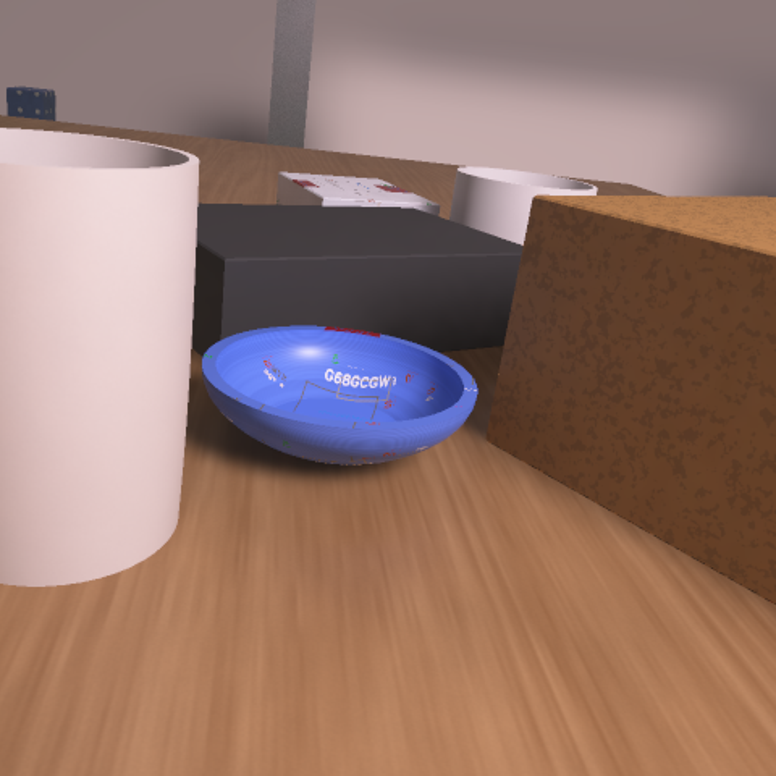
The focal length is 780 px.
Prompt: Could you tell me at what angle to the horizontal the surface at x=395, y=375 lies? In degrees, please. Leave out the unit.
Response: 48

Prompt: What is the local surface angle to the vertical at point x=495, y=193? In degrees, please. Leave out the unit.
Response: 0

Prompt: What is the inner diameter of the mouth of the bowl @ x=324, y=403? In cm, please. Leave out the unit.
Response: 7.9

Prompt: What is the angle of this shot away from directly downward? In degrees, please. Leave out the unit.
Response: 68

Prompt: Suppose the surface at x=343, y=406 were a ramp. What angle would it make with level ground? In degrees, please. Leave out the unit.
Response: 2

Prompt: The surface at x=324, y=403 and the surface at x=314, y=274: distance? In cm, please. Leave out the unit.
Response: 6.0

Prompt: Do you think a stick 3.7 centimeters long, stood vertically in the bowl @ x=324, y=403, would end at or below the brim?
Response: no

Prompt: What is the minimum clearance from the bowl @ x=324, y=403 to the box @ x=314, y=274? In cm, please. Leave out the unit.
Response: 2.0

